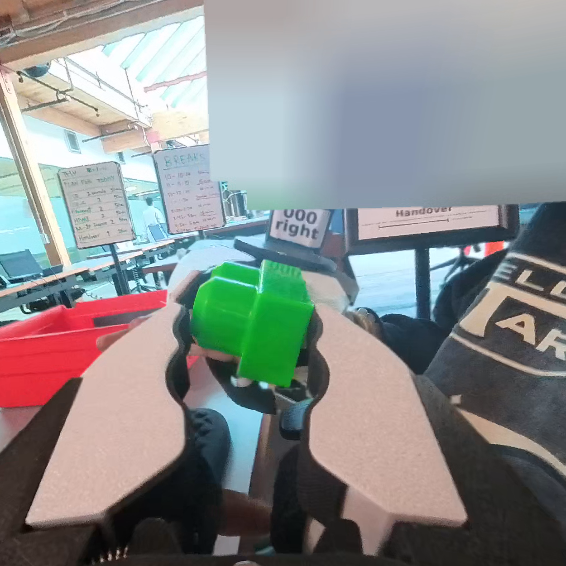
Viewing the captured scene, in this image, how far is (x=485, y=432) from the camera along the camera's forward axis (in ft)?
0.700

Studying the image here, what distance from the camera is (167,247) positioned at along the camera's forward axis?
483.5cm

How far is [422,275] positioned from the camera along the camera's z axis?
66.8cm

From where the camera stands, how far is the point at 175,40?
5.158 meters

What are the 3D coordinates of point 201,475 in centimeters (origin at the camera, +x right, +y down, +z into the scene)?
(-6.0, 14.2, 24.3)

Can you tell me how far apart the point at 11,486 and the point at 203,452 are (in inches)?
9.40

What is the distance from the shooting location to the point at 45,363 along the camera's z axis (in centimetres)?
42.2

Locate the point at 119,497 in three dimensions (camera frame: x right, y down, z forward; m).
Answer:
(-0.029, 0.038, 0.057)

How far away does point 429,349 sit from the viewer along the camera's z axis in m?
0.346

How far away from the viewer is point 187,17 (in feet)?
13.006

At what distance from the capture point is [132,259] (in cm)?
418.0

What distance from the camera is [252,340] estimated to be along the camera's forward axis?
120 mm

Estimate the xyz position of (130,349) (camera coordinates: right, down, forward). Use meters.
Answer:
(-0.043, 0.019, 0.096)
